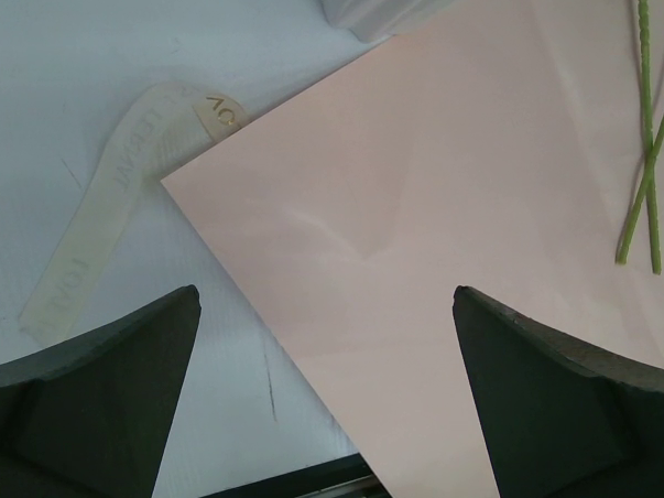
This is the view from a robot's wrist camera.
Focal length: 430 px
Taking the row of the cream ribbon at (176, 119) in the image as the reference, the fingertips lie below it.
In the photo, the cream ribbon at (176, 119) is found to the left of the gripper.
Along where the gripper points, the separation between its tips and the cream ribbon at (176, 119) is 4.9 in.
